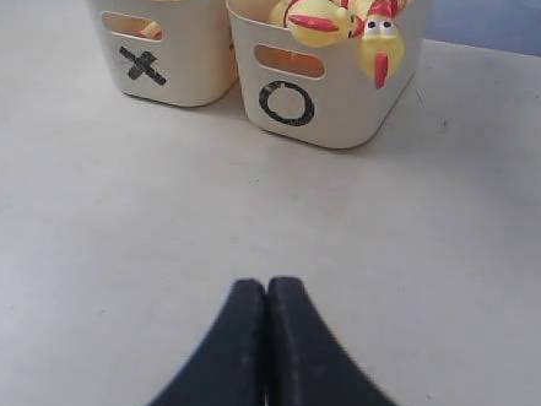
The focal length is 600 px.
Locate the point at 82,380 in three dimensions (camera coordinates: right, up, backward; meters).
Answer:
(-0.143, -0.135, -0.473)

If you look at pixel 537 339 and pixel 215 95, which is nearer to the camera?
pixel 537 339

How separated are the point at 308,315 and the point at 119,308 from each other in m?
0.444

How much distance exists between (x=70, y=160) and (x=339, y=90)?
1.004 feet

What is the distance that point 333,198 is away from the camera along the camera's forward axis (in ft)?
1.966

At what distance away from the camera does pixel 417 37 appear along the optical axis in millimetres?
678

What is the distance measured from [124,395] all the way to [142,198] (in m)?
0.213

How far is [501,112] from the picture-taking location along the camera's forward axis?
2.247ft

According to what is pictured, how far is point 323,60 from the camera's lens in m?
0.561

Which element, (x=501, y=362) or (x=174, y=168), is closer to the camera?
(x=501, y=362)

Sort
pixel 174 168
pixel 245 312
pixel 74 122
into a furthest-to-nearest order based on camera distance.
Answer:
pixel 74 122 → pixel 174 168 → pixel 245 312

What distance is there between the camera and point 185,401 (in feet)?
0.254

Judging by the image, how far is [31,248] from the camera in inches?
22.62

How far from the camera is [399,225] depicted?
56.9cm

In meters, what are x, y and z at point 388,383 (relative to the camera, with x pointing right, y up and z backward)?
(0.087, -0.132, -0.458)

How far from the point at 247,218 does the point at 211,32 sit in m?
0.217

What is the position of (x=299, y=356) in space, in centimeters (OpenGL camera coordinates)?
(0.4, -2.2, -8.8)

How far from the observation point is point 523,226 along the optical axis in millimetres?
560

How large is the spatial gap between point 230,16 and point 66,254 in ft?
0.912

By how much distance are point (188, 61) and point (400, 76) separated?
0.239 m

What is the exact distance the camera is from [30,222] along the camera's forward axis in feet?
1.965

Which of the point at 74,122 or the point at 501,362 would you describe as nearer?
the point at 501,362

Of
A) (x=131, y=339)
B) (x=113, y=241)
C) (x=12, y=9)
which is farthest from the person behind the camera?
(x=12, y=9)
